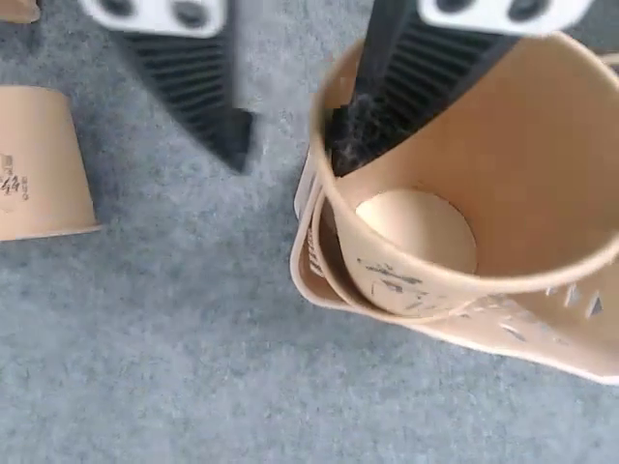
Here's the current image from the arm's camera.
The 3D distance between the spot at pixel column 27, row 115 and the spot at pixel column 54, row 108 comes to 1.7 cm.
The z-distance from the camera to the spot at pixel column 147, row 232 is 32.0 cm.
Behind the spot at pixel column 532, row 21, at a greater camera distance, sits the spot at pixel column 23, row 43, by 21.7 cm.
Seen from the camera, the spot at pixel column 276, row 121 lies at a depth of 30.6 cm.
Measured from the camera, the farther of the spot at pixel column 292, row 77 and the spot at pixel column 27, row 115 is the spot at pixel column 292, row 77.
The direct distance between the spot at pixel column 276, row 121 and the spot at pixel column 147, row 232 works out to 12.4 cm.
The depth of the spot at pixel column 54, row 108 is 26.4 cm.
